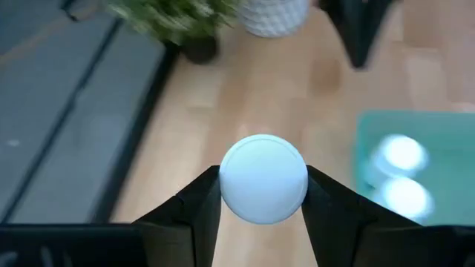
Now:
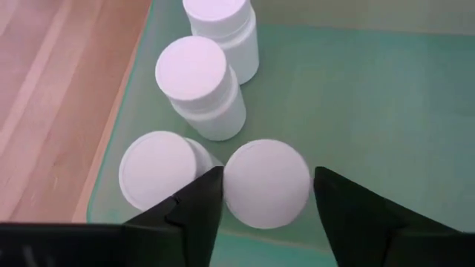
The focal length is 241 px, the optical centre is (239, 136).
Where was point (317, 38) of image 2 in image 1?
[439, 151]
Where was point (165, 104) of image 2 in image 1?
hidden
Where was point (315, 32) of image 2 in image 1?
[437, 146]
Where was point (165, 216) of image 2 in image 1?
on the gripper
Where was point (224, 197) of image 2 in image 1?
on the gripper
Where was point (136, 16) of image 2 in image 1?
[302, 135]
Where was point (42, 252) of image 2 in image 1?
on the gripper
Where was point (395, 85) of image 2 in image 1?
out of view
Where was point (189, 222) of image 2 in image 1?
on the gripper
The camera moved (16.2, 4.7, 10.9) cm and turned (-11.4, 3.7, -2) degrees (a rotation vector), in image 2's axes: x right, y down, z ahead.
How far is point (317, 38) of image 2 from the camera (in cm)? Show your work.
Match in image 1: (439, 151)
Lens distortion: small
Without the rotation = (439, 151) rotated by (11.4, -3.7, 2) degrees = (415, 110)
Parallax in x = 415 - 317 = 98 px
Pixels from centre = 415 - 239 = 176 px
Depth = (focal length * move right - pixels from centre * move ahead) / parallax = (241 * 16.2 - 176 * 10.9) / 98 = (3904.2 - 1918.4) / 98 = 1985.8 / 98 = 20.3 cm
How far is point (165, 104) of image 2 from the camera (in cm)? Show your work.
Match in image 1: hidden, so can't triangulate
Depth: about 19.1 cm
